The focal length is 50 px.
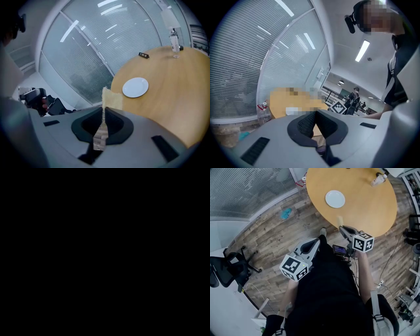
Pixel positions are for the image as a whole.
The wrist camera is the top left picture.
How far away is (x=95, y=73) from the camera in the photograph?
2.989 feet

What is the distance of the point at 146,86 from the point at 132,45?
2.297 ft

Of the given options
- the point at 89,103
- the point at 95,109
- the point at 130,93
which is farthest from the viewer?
the point at 89,103

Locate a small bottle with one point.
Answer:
(175, 42)

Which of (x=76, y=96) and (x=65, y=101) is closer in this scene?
(x=76, y=96)

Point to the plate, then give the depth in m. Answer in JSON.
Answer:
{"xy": [135, 87], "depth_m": 0.256}

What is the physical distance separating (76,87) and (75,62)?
0.647 metres

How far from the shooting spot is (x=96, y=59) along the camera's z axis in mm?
759

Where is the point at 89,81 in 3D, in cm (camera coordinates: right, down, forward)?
(-34.4, -4.0, 102.2)

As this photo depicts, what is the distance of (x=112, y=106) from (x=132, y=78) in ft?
0.896

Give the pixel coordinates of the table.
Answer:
(177,95)

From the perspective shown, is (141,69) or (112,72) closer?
(141,69)

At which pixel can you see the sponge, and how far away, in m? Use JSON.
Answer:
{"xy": [113, 98], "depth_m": 0.128}

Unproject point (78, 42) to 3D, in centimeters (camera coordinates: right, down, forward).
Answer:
(-43.9, -65.9, 61.2)

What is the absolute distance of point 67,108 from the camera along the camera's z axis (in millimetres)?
1696

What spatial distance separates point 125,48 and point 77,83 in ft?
3.885

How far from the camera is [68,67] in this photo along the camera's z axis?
87.5 centimetres

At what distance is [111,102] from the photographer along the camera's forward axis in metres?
0.124

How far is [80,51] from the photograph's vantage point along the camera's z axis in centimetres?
69.7

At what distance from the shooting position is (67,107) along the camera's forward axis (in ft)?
5.555

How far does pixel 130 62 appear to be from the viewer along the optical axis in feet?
1.852
